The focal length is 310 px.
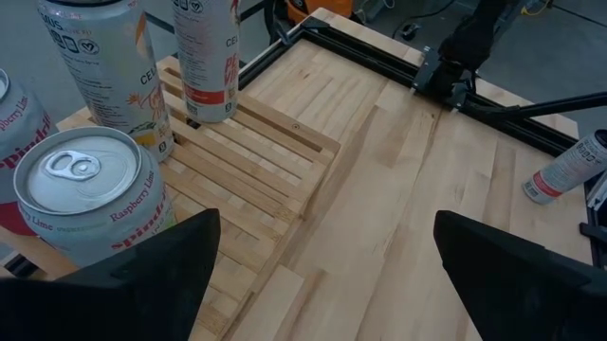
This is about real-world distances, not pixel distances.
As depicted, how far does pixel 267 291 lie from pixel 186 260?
1.179ft

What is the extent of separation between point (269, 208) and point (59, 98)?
1.88 meters

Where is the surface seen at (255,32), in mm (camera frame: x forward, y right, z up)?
(2280, -371, 1051)

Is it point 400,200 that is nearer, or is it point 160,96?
point 160,96

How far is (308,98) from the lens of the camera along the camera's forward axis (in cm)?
65.6

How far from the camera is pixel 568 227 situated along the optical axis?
22.65 inches

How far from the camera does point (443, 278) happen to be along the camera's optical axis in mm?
469

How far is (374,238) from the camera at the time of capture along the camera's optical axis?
48.9 centimetres

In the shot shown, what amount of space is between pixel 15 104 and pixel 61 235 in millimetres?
88

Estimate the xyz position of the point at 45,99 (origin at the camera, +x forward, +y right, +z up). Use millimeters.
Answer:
(1589, -1362, 386)

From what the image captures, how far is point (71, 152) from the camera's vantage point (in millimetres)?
155

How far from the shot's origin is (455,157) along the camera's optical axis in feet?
2.07

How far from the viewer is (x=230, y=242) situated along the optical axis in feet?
0.88

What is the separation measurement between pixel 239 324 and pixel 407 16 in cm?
313.3

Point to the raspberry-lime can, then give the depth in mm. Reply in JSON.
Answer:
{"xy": [90, 203], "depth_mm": 144}

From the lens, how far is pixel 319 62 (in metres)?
0.74

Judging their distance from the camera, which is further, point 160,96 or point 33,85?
point 33,85

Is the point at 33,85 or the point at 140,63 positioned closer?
the point at 140,63
